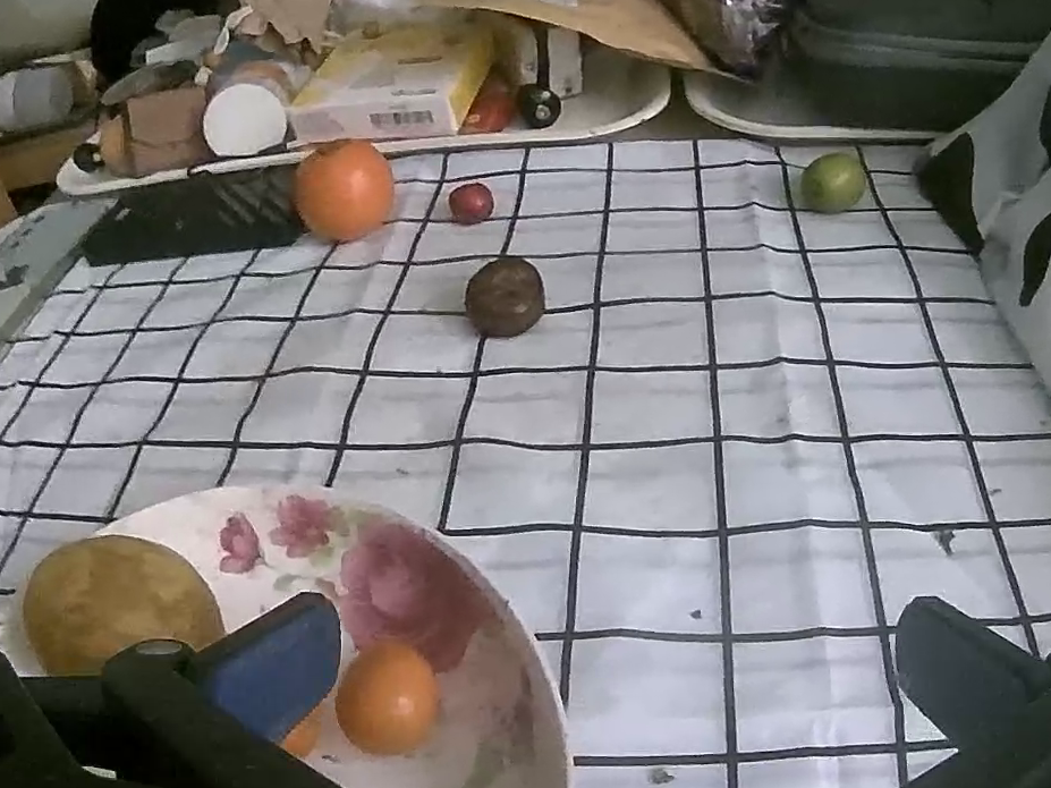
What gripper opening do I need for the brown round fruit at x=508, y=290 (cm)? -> About 3.2 centimeters
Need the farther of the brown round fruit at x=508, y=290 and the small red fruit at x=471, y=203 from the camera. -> The small red fruit
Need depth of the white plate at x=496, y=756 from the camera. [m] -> About 0.202 meters
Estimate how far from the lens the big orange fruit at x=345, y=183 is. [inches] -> About 15.2 inches
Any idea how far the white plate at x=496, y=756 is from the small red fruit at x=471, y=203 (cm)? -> About 28.0 centimeters
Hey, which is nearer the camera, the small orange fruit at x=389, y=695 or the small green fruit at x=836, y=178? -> The small orange fruit
